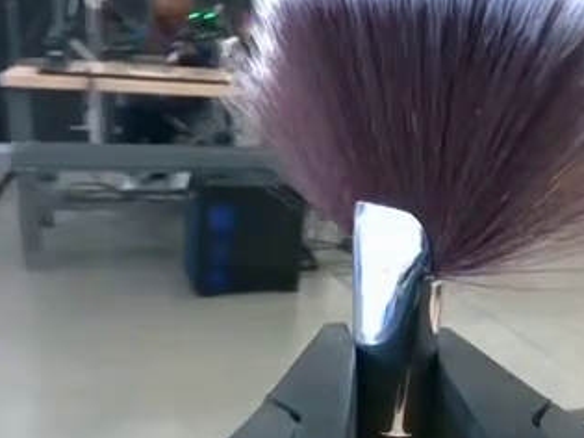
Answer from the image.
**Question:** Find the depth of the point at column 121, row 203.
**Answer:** Around 304.5 cm.

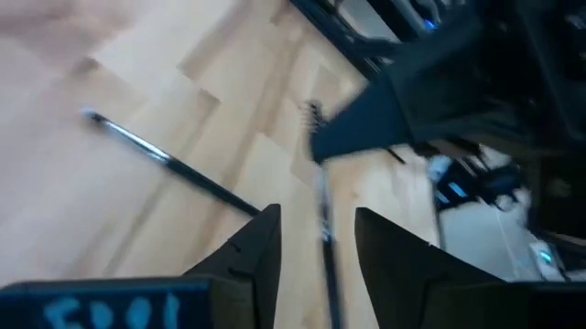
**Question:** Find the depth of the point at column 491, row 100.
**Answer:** Around 9.6 cm.

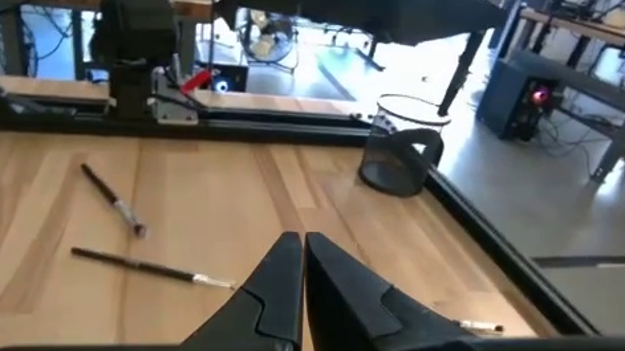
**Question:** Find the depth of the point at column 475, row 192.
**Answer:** Around 245.2 cm.

